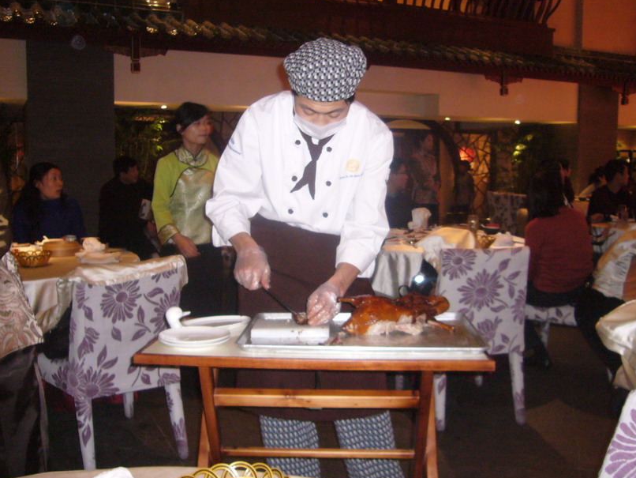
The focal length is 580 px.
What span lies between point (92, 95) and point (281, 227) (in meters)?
5.89

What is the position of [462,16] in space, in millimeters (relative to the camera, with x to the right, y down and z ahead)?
(2341, -3595, 9365)

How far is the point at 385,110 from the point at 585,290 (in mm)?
5929

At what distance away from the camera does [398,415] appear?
12.1 ft

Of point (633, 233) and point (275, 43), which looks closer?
point (633, 233)

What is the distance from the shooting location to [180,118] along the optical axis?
3789mm

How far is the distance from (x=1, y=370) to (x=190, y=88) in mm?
6300

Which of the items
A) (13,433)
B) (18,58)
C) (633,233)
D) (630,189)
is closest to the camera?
(13,433)

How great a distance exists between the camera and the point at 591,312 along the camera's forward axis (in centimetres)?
356

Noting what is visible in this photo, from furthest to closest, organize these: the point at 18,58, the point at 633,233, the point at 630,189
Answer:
the point at 630,189 → the point at 18,58 → the point at 633,233

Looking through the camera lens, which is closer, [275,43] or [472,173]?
[275,43]

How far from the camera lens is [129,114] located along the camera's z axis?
8.23 metres

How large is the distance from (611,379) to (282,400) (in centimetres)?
257

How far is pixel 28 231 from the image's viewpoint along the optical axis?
4361mm

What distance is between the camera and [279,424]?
6.21ft

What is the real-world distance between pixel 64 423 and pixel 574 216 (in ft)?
11.8

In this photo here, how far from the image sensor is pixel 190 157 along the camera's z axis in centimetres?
388

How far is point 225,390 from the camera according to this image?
168 cm

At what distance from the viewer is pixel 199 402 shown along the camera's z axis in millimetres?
3816

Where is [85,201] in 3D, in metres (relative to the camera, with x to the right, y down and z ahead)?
(-2.77, -0.45, 6.97)

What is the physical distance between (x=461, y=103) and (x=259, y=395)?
8.47m

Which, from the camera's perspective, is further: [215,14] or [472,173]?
[472,173]

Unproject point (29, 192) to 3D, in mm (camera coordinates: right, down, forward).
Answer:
(-2176, -351, 4418)
